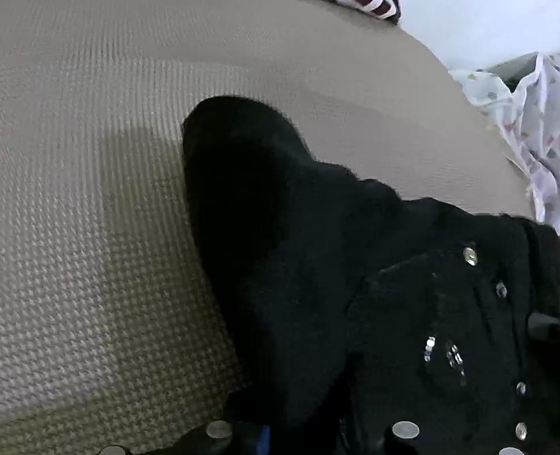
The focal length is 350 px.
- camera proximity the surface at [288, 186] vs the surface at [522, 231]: The surface at [288, 186]
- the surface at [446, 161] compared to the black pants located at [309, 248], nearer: The black pants located at [309, 248]
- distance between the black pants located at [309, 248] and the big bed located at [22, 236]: 10.1 centimeters
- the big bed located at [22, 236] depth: 10.1 centimeters
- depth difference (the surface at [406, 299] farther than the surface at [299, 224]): 3.1 centimeters
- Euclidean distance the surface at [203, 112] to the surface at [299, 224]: 5.7 centimeters
